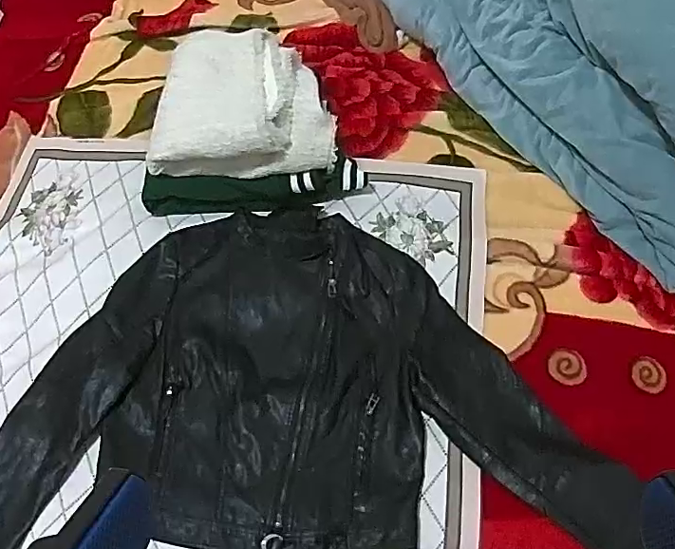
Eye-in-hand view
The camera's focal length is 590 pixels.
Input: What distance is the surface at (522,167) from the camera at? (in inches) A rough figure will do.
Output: approximately 41 in
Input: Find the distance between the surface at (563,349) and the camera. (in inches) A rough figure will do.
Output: approximately 33 in
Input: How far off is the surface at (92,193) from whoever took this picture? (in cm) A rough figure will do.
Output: approximately 99 cm
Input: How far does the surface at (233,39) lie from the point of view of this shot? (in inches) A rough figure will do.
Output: approximately 38 in
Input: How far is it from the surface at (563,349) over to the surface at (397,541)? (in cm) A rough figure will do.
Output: approximately 39 cm
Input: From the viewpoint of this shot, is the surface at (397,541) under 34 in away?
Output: yes
